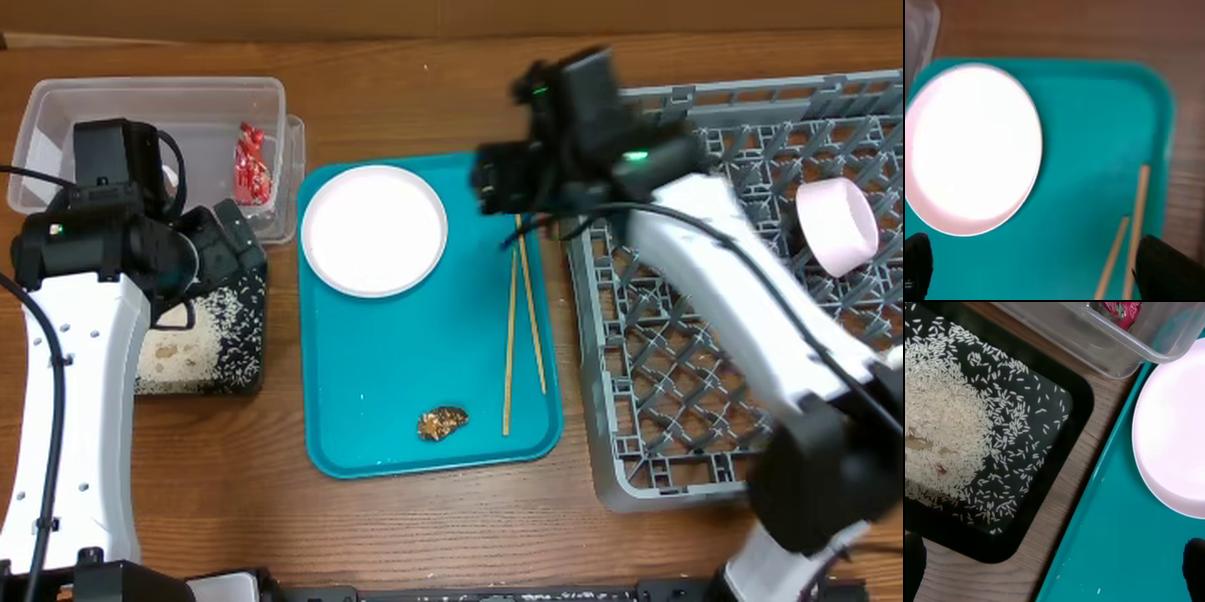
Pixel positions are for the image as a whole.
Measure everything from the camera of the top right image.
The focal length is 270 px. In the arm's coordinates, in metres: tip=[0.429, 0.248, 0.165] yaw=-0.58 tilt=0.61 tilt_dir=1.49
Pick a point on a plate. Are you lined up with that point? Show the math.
Plate: pixel (970, 146)
Going straight down, the gripper lands at: (1090, 203)
Gap right in the image: about -0.131 m
Gap up in the image: about 0.058 m
Image right, in the arm's axes = (cos(yaw), sin(yaw)) = (cos(-0.58), sin(-0.58)) = (0.836, -0.548)
Image up, in the arm's axes = (-sin(yaw), cos(yaw)) = (0.548, 0.836)
Move = gap right * image right + gap up * image up = -0.131 * (0.836, -0.548) + 0.058 * (0.548, 0.836) = (-0.078, 0.120) m
Goal = tip + move = (0.429, 0.248) + (-0.078, 0.120) = (0.351, 0.368) m
Length of the move = sqrt((-0.078)^2 + 0.120^2) = 0.143 m
Lined up (within 0.02 m)? 0.143 >= 0.02, so no
